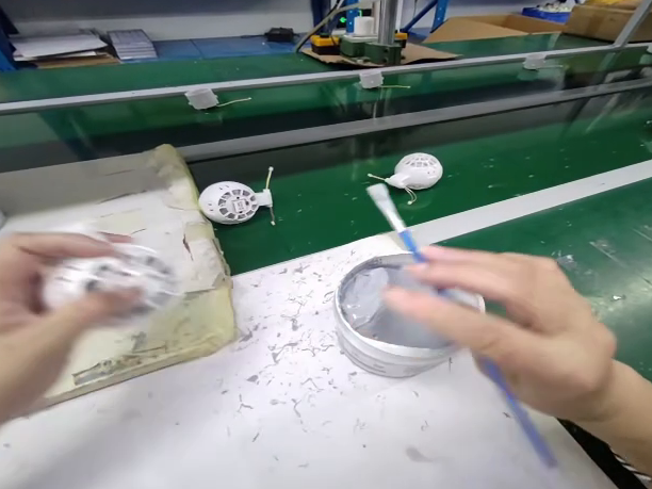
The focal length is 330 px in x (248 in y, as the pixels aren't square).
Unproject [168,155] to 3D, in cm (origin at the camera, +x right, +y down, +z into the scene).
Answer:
(-21.8, -16.7, 48.3)

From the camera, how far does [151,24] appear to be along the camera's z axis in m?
1.954

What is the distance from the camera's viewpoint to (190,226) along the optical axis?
0.350 metres

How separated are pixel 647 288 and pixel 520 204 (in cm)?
18.0

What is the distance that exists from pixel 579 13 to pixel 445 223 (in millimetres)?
1521

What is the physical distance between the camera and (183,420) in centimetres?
25.9

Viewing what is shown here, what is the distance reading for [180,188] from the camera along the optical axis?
0.406 metres

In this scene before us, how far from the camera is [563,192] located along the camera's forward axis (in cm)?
43.2

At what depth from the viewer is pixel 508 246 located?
36.5cm

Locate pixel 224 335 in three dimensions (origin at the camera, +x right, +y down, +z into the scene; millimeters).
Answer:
(-80, 95, 284)

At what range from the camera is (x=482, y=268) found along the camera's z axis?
0.135 meters

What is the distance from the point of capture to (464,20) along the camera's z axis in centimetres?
160.6

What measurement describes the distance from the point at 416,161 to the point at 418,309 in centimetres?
35.6

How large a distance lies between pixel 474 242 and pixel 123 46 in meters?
2.387

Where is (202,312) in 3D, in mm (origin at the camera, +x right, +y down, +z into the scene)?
(-100, 73, 292)

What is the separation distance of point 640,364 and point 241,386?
0.332 metres

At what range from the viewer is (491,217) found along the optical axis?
0.399m
